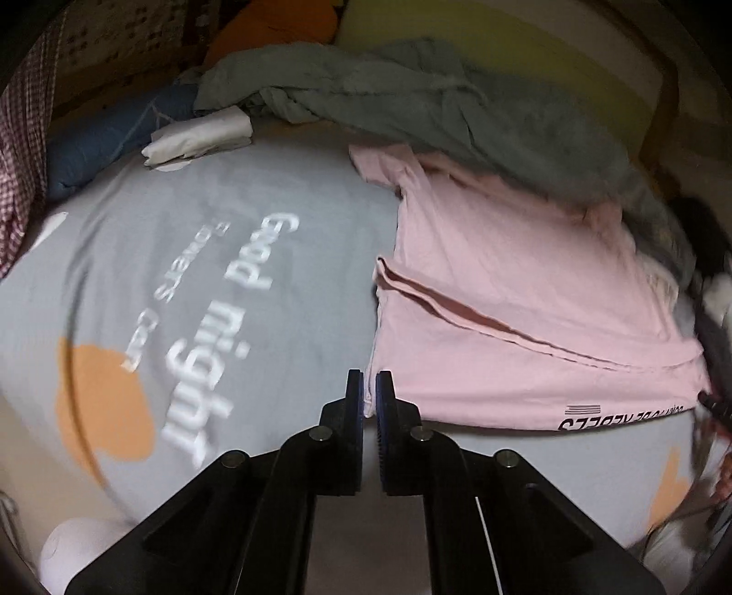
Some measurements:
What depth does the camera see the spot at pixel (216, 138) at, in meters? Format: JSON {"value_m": 0.326}
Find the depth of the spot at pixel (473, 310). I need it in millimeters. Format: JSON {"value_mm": 194}
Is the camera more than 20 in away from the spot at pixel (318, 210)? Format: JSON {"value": false}
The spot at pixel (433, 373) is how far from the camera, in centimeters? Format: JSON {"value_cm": 16.3}
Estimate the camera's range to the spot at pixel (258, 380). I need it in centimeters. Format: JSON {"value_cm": 14.9}
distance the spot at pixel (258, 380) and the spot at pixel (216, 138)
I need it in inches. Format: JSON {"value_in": 15.0}
